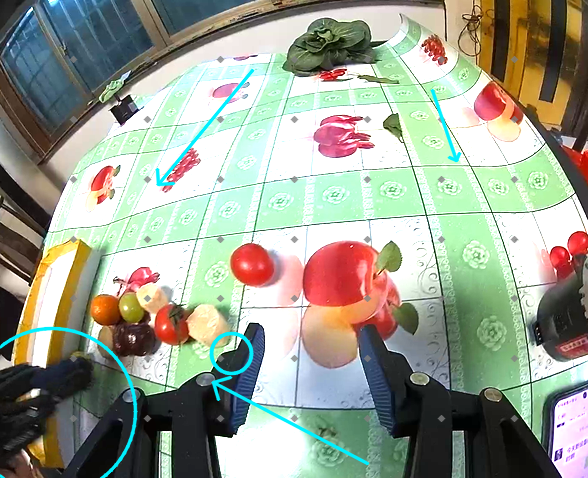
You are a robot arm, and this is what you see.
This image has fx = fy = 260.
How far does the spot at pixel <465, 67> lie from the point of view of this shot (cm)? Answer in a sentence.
From the lens, the spot at pixel <465, 67> is about 23.8 centimetres away.

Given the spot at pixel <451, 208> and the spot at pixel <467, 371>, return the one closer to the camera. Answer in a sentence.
Measured from the camera, the closer of the spot at pixel <451, 208> and the spot at pixel <467, 371> is the spot at pixel <467, 371>.

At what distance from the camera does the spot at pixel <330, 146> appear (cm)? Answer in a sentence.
The spot at pixel <330, 146> is at a depth of 25.9 centimetres.

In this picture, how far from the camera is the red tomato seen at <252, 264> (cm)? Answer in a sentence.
The distance from the camera to the red tomato seen at <252, 264> is 17.4 centimetres.

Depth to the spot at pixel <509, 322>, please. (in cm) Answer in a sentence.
In camera coordinates, the spot at pixel <509, 322> has a depth of 12.0 centimetres.

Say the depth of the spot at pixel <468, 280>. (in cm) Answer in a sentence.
Judging by eye, the spot at pixel <468, 280> is 14.6 centimetres from the camera.

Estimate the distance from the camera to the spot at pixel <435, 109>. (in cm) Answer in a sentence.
The spot at pixel <435, 109> has a depth from the camera of 26.2 centimetres.

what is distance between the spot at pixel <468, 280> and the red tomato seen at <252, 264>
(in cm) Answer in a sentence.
Taking depth into account, the spot at pixel <468, 280> and the red tomato seen at <252, 264> are 14.9 centimetres apart.

